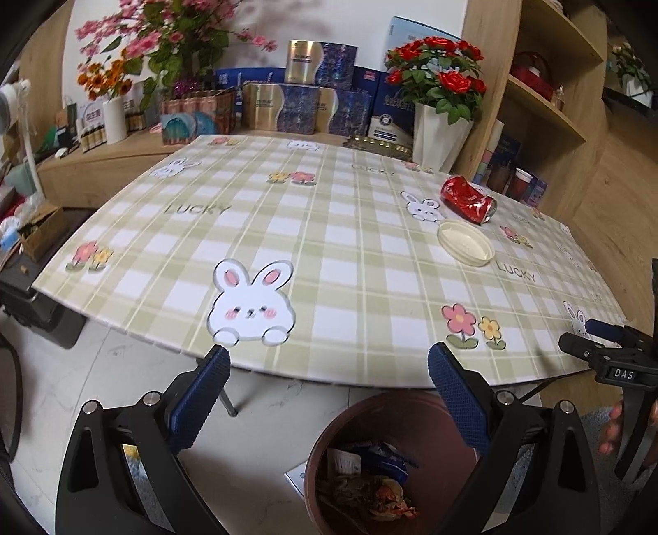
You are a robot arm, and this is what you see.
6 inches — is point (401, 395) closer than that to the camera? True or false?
false

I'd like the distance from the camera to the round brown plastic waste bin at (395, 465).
Close to 36.9 centimeters.

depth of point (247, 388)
Estimated at 59.9 centimeters.

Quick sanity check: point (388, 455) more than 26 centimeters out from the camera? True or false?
true

